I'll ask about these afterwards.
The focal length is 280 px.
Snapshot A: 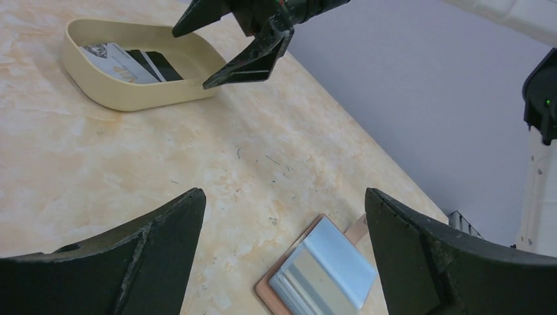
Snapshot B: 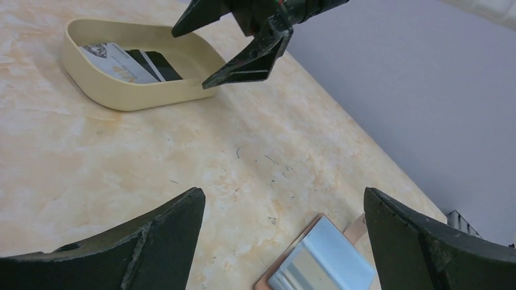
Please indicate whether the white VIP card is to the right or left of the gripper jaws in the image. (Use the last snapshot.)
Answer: Left
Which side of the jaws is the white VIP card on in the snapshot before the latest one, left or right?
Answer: Left
